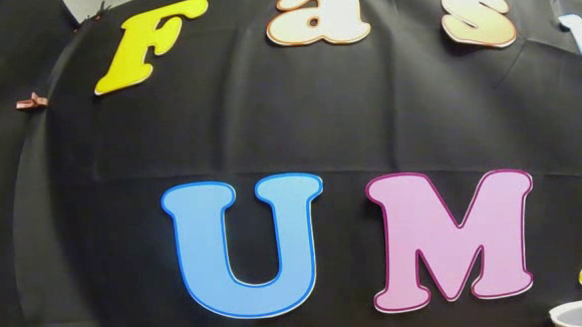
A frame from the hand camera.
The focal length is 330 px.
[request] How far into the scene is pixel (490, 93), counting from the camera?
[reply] About 61.4 centimetres.
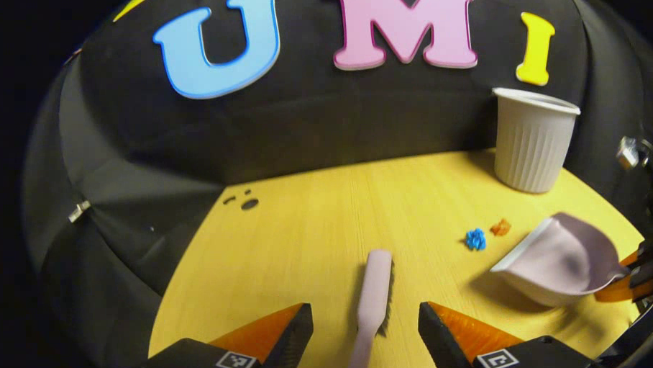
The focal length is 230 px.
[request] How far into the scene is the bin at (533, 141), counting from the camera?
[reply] About 35.4 centimetres.
